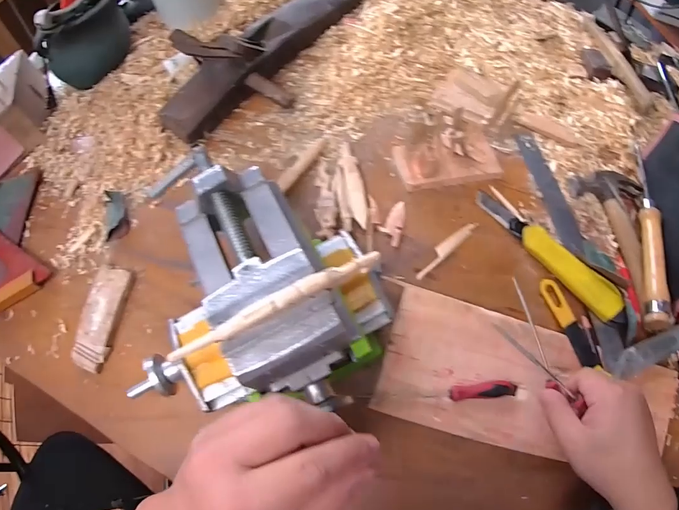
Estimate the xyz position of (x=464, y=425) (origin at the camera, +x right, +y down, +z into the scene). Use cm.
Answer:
(10.8, 14.5, 30.2)

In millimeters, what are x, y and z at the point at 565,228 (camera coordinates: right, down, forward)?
(241, -30, 371)

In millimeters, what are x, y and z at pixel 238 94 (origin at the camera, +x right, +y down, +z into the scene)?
(-126, -201, 452)

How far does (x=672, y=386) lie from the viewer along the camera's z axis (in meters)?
0.285

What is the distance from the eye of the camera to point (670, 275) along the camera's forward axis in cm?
31.3

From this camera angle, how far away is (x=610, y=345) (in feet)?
1.012

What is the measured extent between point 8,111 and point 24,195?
133mm

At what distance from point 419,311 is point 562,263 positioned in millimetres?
155

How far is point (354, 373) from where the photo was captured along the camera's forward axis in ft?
1.122

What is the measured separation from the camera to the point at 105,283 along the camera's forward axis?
1.236 ft

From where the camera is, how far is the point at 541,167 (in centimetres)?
40.2

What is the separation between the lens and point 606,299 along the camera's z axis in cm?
32.0

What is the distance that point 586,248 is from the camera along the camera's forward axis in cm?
35.5

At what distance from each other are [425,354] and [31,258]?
491 mm

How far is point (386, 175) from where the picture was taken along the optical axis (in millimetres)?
411

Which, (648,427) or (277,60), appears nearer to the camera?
(648,427)

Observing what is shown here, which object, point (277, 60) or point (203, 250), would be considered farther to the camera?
point (277, 60)

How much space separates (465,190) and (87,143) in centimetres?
52.5

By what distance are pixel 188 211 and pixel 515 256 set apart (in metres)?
0.309

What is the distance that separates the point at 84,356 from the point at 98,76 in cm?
42.9
